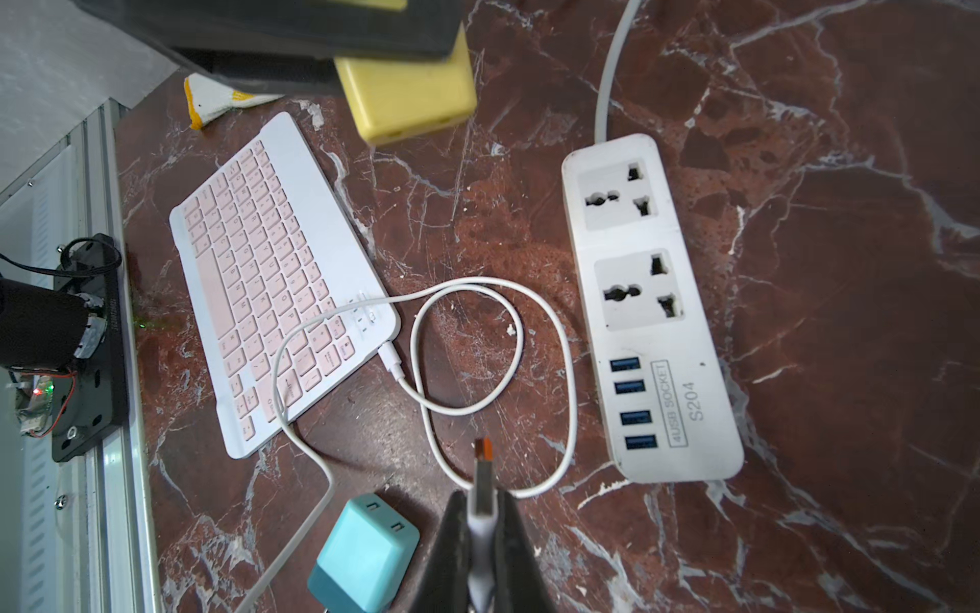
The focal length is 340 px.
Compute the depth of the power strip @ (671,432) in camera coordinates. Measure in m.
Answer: Approximately 0.144 metres.
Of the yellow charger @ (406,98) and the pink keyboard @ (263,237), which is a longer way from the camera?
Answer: The pink keyboard.
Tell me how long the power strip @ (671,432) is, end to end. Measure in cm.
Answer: Approximately 15.7 centimetres.
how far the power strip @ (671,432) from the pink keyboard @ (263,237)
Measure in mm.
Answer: Approximately 312 millimetres.
